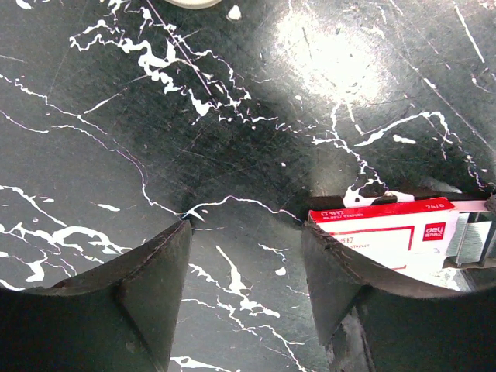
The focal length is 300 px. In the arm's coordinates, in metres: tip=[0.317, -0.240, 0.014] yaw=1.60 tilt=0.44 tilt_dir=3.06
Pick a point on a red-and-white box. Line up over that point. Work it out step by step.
Red-and-white box: pixel (400, 235)
Going straight down, the gripper lands at: (244, 224)
Offset right in the picture ≈ 0.073 m
Offset up in the picture ≈ 0.001 m
Picture right, in the arm's axes = (cos(yaw), sin(yaw)) = (cos(1.60), sin(1.60)) = (-0.029, 1.000)
Picture up, in the arm's axes = (-sin(yaw), cos(yaw)) = (-1.000, -0.029)
Move = offset right × picture right + offset up × picture up = 0.073 × (-0.029, 1.000) + 0.001 × (-1.000, -0.029) = (-0.003, 0.073) m
New position = tip + move = (0.317, -0.240) + (-0.003, 0.073) = (0.314, -0.167) m
Distance to move = √((-0.003)² + 0.073²) = 0.073 m
Lined up before moving (within 0.02 m)? 0.073 ≥ 0.02, so no
